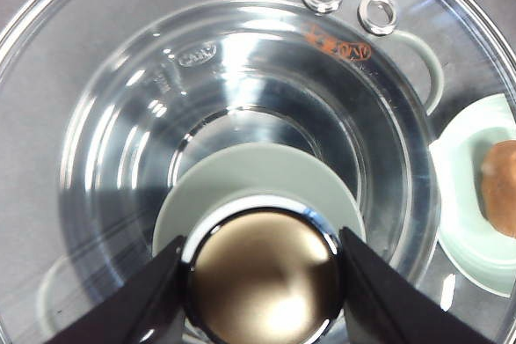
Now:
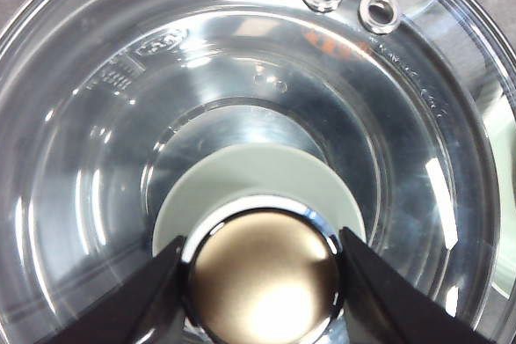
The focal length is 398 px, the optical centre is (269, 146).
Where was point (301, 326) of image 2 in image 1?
moved
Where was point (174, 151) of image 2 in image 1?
[198, 145]
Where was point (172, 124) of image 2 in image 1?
[197, 123]
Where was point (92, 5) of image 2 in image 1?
[157, 23]
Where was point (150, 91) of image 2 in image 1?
[185, 94]
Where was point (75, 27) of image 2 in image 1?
[145, 37]
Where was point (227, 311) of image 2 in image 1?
moved
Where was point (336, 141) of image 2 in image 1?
[324, 139]
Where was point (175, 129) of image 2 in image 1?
[199, 128]
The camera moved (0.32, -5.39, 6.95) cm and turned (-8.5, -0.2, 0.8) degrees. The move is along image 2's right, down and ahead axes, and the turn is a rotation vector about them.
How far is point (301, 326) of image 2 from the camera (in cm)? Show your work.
In image 1: it moved, so can't triangulate
Depth ≈ 9.2 cm
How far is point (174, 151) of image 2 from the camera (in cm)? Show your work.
In image 1: (198, 145)
Lens distortion: small
With the camera's turn undone = (198, 145) rotated by (8.5, 0.2, -0.8) degrees = (198, 87)
Parallax in y = 87 - 151 = -64 px
Pixels from centre = 87 - 146 = -59 px
Depth = (focal length · move down - pixels from centre · move ahead) / parallax = (398 · (-5.39) - (-59) · 6.95) / (-64) = (-2145.22 - (-410.05)) / (-64) = -1735.17 / (-64) = 27.1 cm
